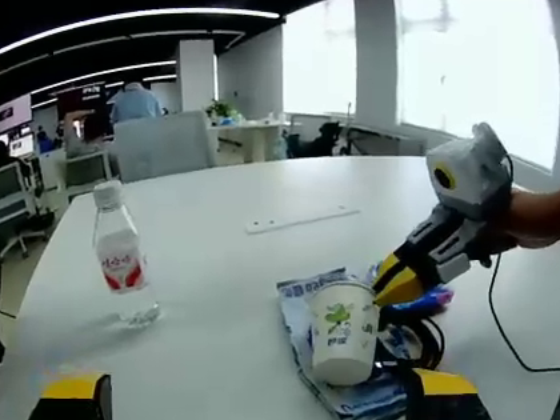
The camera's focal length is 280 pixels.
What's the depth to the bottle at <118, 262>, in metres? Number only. 0.25
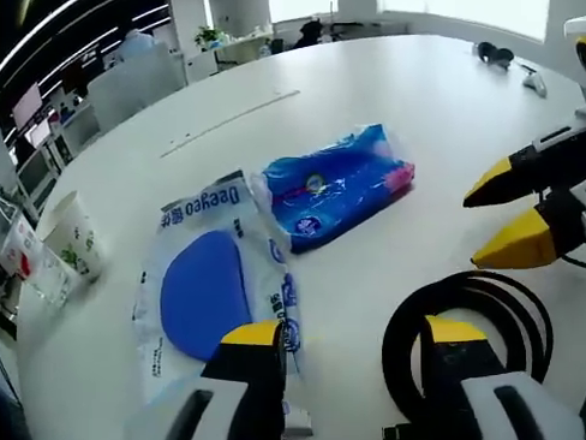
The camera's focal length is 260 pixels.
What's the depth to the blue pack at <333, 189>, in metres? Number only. 0.22
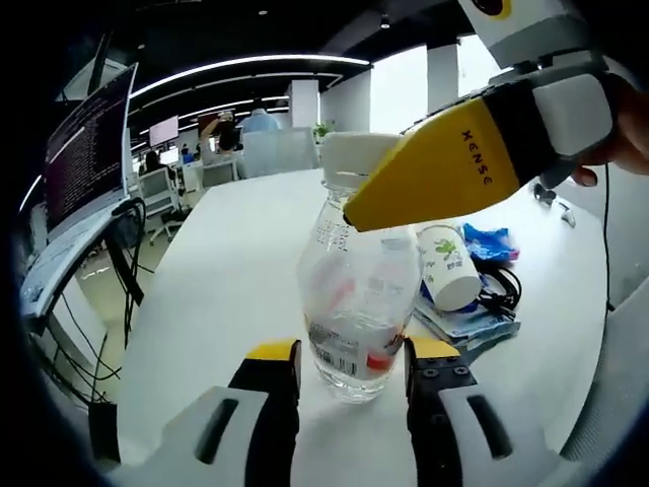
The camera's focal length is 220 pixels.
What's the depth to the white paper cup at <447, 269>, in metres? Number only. 0.19
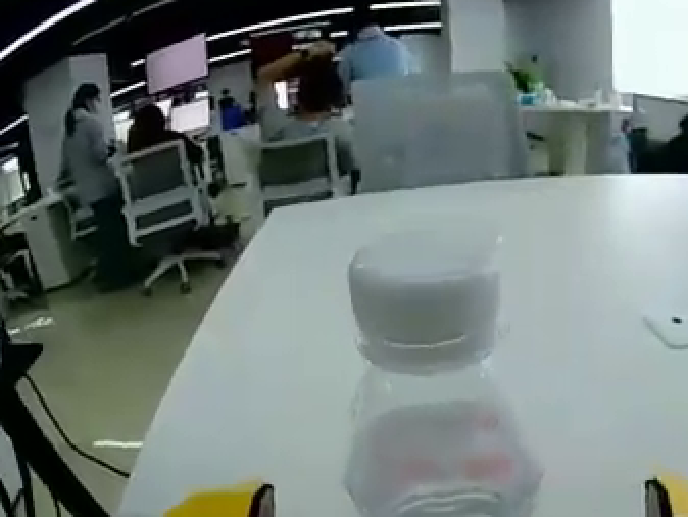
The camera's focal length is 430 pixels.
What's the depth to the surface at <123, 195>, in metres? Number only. 2.40
